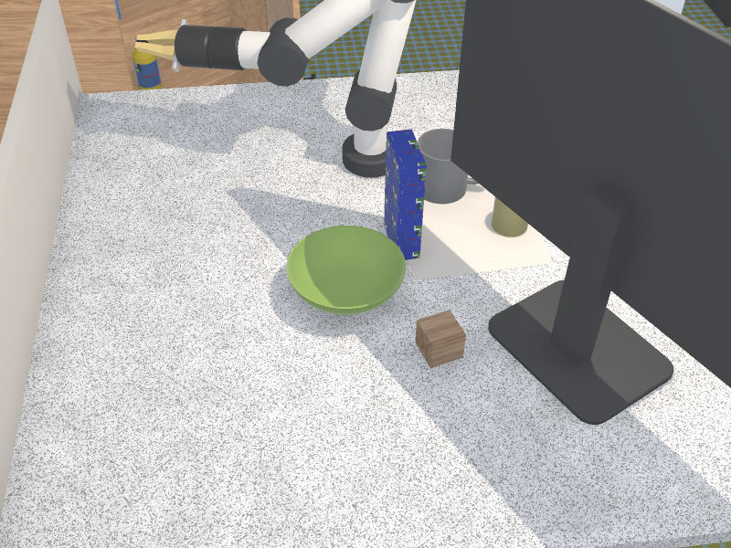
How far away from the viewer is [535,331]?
1213 millimetres

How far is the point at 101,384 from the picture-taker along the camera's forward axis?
1153mm

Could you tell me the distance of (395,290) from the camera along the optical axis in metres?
1.217

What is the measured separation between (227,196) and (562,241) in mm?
581

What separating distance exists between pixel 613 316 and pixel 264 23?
4.884ft

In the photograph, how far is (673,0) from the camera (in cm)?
293.9

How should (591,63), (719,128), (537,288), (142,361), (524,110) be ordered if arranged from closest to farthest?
(719,128)
(591,63)
(524,110)
(142,361)
(537,288)

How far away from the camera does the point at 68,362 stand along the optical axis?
1.180 metres

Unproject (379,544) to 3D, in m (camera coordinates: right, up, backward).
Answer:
(0.016, -0.312, -0.992)

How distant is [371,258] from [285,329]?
0.594 ft

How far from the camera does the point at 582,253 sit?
1.060m

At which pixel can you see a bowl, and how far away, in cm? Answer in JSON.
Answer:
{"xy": [345, 269], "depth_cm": 130.6}

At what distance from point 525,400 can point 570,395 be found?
0.192 feet

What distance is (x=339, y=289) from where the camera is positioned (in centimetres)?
127.7

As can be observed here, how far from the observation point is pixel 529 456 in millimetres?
1078

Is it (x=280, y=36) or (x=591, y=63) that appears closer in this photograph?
(x=591, y=63)

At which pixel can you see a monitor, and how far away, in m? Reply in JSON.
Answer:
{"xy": [605, 184], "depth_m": 1.016}

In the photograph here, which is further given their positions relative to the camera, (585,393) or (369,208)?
(369,208)

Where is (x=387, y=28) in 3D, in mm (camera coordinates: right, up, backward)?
(34, 367, -1288)
